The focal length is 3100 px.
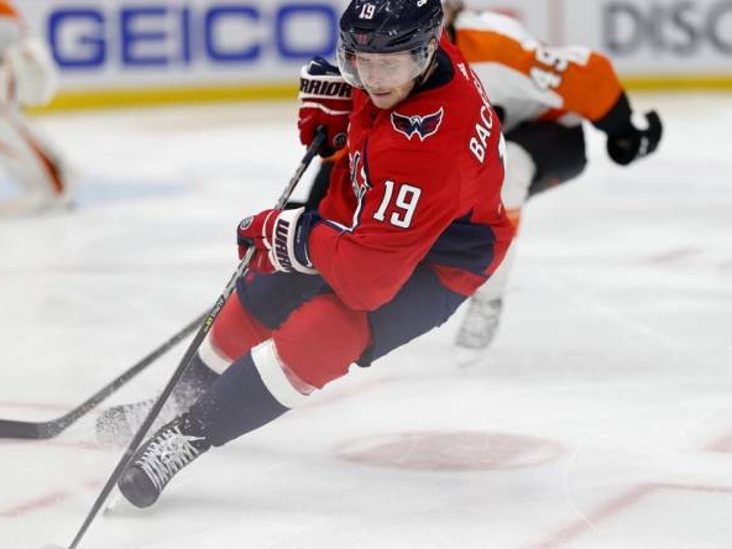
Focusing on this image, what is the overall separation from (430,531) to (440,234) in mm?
598

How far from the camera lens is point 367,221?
4555mm

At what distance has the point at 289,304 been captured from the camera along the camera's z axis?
525 centimetres

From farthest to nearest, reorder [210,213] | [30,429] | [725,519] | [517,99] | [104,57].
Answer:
[104,57] > [210,213] > [517,99] > [30,429] > [725,519]

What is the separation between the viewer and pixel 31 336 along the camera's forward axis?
7.52 meters

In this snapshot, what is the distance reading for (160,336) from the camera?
7.50m

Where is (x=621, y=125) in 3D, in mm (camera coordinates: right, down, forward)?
(582, -340, 7077)

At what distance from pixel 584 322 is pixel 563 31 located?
13733 millimetres

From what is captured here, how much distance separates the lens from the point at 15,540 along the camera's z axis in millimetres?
4411

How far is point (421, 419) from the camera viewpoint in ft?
19.3

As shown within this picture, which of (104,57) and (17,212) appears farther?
(104,57)

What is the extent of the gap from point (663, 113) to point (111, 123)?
341 cm

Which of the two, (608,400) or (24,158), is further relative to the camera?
(24,158)

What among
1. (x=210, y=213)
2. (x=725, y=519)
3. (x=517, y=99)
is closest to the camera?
(x=725, y=519)

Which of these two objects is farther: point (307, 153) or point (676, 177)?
point (676, 177)

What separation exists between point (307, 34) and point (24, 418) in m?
14.9

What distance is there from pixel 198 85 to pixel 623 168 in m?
6.68

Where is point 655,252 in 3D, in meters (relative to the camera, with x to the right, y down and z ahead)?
(0.92, -0.07, 9.88)

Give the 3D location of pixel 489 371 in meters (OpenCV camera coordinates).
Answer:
(0.27, 0.21, 6.72)

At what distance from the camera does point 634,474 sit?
199 inches

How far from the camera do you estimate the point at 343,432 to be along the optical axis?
5.70 meters

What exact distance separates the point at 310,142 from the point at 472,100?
68 cm

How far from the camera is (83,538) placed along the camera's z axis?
447cm
